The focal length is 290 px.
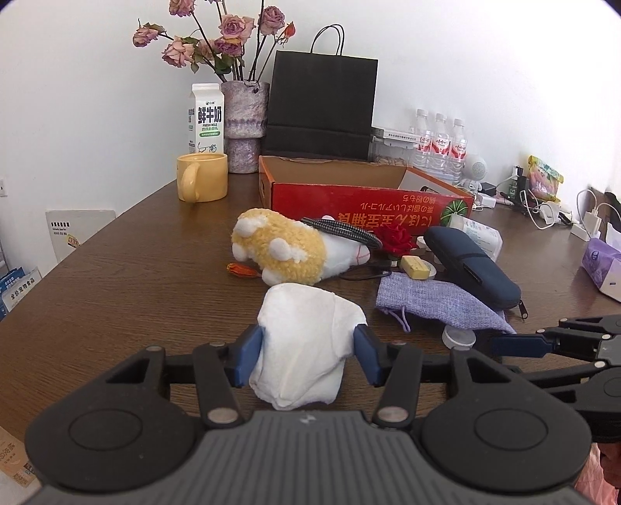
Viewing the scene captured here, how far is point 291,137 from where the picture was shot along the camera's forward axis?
0.665 metres

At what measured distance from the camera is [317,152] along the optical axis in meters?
0.681

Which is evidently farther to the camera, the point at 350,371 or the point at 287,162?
the point at 287,162

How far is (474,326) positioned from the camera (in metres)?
0.207

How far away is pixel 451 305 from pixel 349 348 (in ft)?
0.433

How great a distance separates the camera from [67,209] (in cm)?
83.2

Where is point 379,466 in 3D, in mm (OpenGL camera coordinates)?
(13, -39, -43)

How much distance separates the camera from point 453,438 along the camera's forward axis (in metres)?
0.047

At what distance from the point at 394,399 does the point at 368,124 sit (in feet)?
2.269

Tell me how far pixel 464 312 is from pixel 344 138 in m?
0.562

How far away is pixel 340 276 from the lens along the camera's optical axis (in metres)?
0.295

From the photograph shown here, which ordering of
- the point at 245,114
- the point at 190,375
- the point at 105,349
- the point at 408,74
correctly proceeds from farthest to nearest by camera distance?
the point at 408,74
the point at 245,114
the point at 105,349
the point at 190,375

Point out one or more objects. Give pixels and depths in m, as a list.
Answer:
- black paper bag [321, 104]: 0.628 m
- yellow mug [202, 177]: 0.458 m
- crumpled white tissue [306, 342]: 0.135 m
- milk carton [207, 118]: 0.581 m
- open red cardboard box [365, 194]: 0.367 m

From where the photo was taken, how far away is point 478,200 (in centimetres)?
67.6

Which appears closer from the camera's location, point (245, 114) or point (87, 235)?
point (245, 114)

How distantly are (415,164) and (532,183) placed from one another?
18.71 inches

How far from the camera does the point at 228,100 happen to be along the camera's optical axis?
1.983ft

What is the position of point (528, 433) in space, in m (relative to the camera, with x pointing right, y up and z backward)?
(0.048, -0.038, -0.041)
